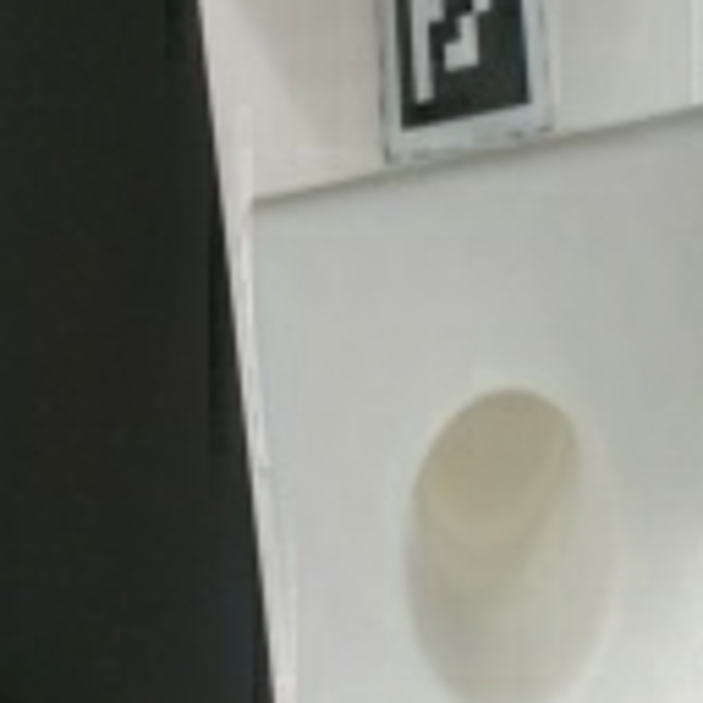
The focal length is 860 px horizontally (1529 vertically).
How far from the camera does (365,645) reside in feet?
0.358

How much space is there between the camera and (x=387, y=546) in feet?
0.351

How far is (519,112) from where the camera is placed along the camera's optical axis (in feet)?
0.445

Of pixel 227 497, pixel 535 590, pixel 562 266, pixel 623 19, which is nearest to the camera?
pixel 562 266

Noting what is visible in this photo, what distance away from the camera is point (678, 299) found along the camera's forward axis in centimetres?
10.0

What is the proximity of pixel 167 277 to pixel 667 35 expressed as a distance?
0.309 ft

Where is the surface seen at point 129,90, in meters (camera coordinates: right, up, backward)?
(-0.041, 0.027, -0.162)

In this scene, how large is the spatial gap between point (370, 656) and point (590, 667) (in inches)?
1.10

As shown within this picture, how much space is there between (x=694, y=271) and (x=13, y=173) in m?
0.123

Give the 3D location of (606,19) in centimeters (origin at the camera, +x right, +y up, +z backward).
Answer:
(4.3, 3.1, -14.5)

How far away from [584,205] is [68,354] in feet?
0.361

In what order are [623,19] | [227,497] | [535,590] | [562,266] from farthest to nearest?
[227,497]
[623,19]
[535,590]
[562,266]

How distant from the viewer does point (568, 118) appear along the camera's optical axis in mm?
148

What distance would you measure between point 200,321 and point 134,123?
2.4 centimetres

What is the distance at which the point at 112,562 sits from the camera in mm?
179

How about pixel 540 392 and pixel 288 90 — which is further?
pixel 288 90

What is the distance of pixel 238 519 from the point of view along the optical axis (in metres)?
0.177

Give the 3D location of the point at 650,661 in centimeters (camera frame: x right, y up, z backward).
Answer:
(3.8, -2.2, -10.8)

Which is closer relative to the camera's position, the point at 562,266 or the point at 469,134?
the point at 562,266

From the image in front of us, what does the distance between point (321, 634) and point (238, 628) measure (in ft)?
0.248

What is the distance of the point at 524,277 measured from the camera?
0.100 meters

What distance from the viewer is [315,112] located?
156mm

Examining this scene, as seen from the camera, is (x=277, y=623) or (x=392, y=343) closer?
(x=392, y=343)
